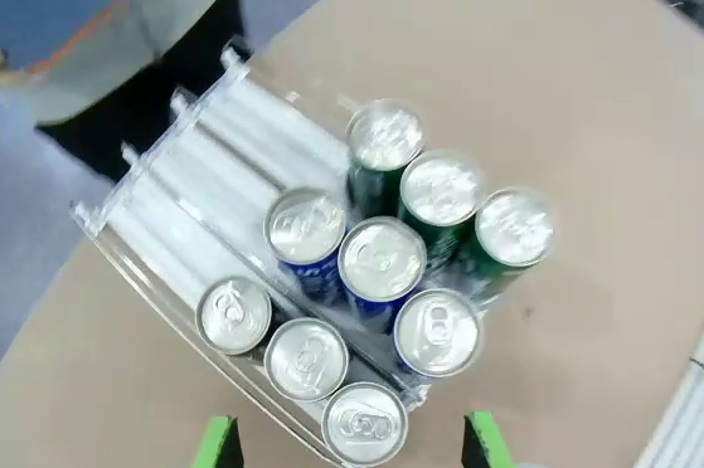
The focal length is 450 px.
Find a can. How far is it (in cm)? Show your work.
Position in the image: (364, 424)
Edges: (321, 423), (407, 423)
Apparent span = 407 - 321 = 86 px
Actual span ≈ 5.2 cm
Distance from the camera = focal length × actual span / apparent span = 450 × 5.2 / 86 = 27.2 cm
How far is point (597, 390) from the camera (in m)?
0.38
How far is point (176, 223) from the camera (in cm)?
42.8
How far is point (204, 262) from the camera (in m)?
0.42
